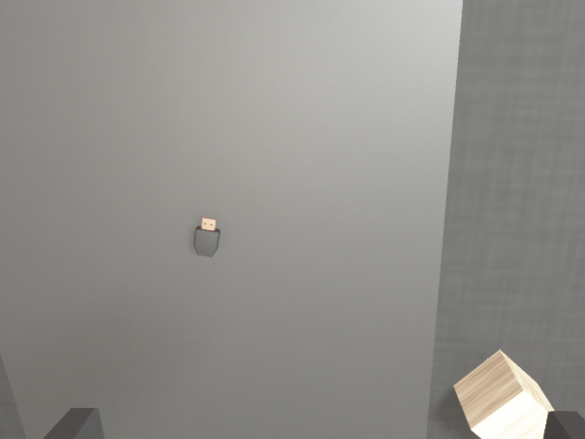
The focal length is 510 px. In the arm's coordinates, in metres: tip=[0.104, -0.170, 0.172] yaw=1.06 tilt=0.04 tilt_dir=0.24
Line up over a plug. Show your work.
Plug: pixel (207, 237)
Spot straight below the gripper: (311, 167)
Gap right in the picture ≈ -0.062 m
Gap up in the picture ≈ -0.041 m
Picture right, in the arm's axes = (cos(yaw), sin(yaw)) = (cos(1.06), sin(1.06)) = (0.489, 0.872)
Picture up, in the arm's axes = (-sin(yaw), cos(yaw)) = (-0.872, 0.489)
Move = gap right × picture right + gap up × picture up = -0.062 × (0.489, 0.872) + (-0.041) × (-0.872, 0.489) = (0.005, -0.074) m
Target = tip + move = (0.104, -0.170) + (0.005, -0.074) = (0.109, -0.244) m
Length of the move = √(0.005² + (-0.074)²) = 0.074 m
Lined up before moving (within 0.02 m)? 0.074 ≥ 0.02, so no
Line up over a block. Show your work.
Block: pixel (503, 406)
Spot straight below the gripper: (311, 167)
Gap right in the picture ≈ 0.115 m
Gap up in the picture ≈ -0.140 m
Picture right, in the arm's axes = (cos(yaw), sin(yaw)) = (cos(1.06), sin(1.06)) = (0.489, 0.872)
Picture up, in the arm's axes = (-sin(yaw), cos(yaw)) = (-0.872, 0.489)
Move = gap right × picture right + gap up × picture up = 0.115 × (0.489, 0.872) + (-0.140) × (-0.872, 0.489) = (0.178, 0.032) m
Target = tip + move = (0.104, -0.170) + (0.178, 0.032) = (0.282, -0.138) m
Length of the move = √(0.178² + 0.032²) = 0.181 m
Lined up before moving (within 0.02 m)? 0.181 ≥ 0.02, so no
